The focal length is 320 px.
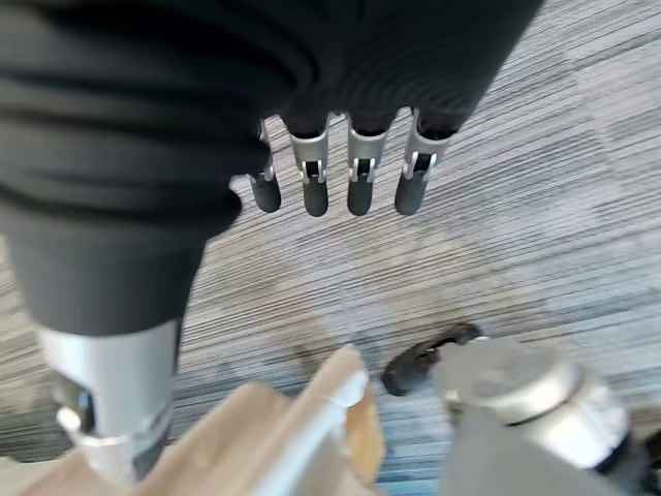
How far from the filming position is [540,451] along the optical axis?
124 millimetres

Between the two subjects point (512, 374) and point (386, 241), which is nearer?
point (512, 374)

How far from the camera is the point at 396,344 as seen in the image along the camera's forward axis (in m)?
0.524

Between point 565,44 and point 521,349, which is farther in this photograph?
point 565,44

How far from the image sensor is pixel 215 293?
62.8 cm

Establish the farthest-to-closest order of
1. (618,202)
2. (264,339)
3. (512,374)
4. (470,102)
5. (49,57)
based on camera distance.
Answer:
(264,339), (618,202), (512,374), (470,102), (49,57)

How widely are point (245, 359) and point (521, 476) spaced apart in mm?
534

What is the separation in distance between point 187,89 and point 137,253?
0.028 meters

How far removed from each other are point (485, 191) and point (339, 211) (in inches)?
8.70

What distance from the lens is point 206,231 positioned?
61mm

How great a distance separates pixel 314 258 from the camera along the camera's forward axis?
561mm

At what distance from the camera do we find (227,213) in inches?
2.51

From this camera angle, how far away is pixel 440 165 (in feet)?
1.629

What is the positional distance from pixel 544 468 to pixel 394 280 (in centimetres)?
41.2

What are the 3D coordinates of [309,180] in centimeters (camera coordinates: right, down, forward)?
(-0.3, -4.4, 17.2)

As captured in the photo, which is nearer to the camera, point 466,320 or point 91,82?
point 91,82

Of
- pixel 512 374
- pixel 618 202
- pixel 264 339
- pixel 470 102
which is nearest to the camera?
pixel 470 102

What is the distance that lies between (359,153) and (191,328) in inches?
23.23

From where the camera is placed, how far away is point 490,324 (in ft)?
1.586

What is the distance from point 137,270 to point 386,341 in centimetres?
50.7

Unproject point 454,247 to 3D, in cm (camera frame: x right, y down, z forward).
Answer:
(21.2, -2.5, 49.4)

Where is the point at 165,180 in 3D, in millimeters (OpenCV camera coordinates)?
(-24, -13, 52)

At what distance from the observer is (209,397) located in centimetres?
63.1
